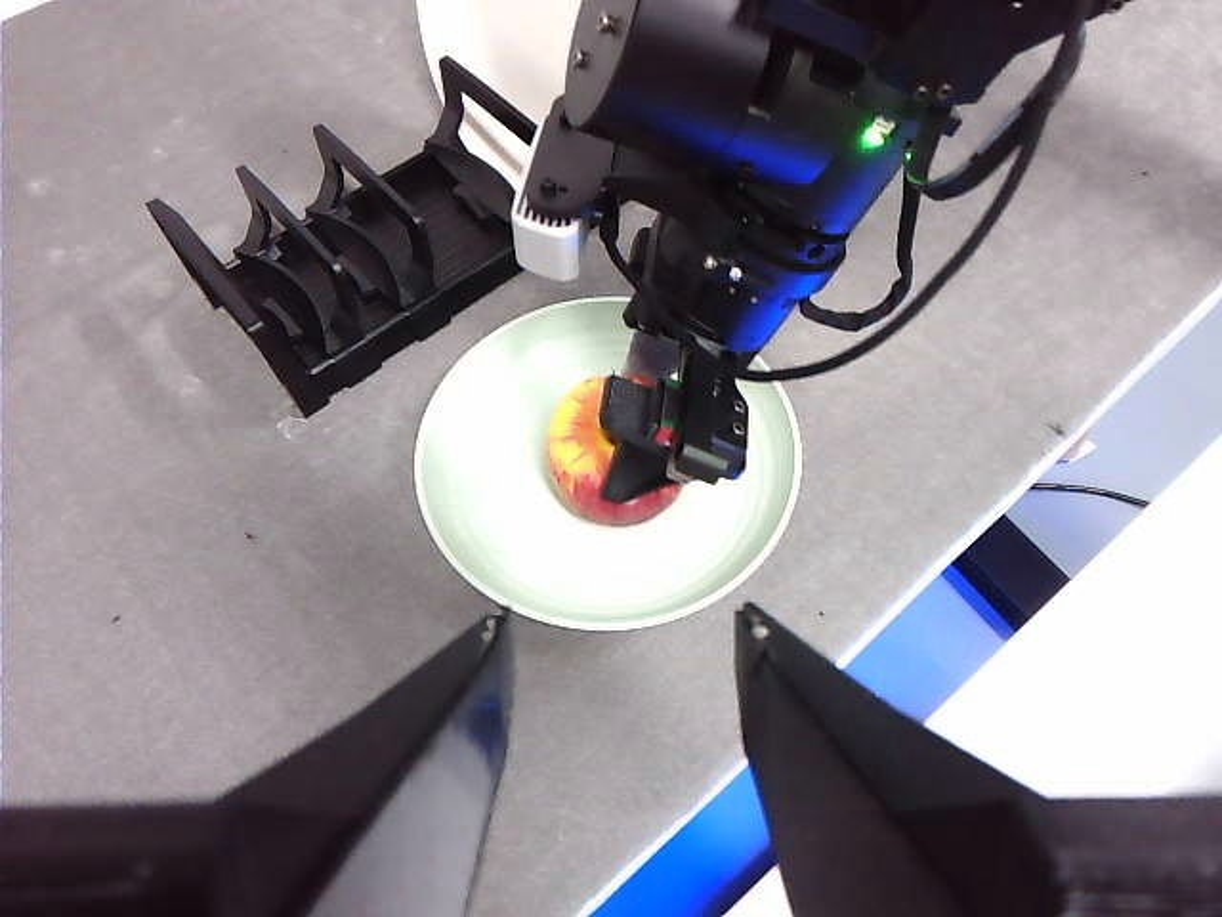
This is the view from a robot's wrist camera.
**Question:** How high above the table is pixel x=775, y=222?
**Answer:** approx. 0.198 m

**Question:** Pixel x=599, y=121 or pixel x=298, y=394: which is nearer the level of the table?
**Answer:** pixel x=298, y=394

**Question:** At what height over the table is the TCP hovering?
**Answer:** approx. 0.295 m

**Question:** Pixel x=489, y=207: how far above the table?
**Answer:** approx. 0.016 m

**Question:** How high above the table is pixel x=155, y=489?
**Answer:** approx. 0.000 m

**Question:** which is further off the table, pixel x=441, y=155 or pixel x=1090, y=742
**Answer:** pixel x=441, y=155

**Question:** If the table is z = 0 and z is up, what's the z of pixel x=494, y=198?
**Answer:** approx. 0.019 m

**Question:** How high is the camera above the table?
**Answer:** approx. 0.417 m

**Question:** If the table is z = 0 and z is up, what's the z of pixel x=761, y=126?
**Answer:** approx. 0.240 m

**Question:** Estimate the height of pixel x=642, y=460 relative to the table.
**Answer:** approx. 0.074 m

